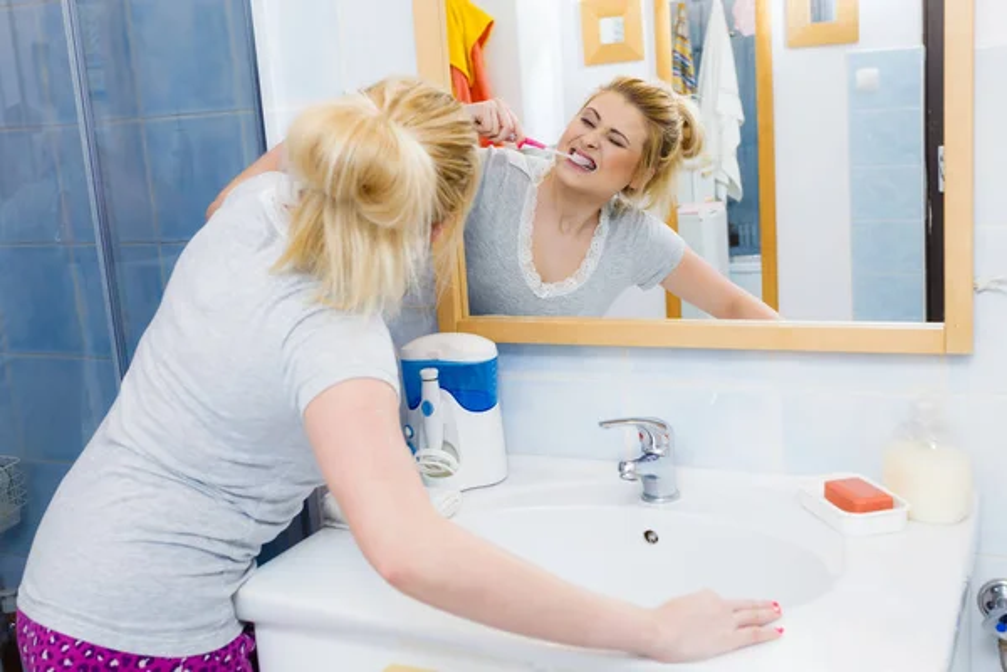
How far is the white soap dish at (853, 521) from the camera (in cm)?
106.0
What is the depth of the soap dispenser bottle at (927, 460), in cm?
108.7
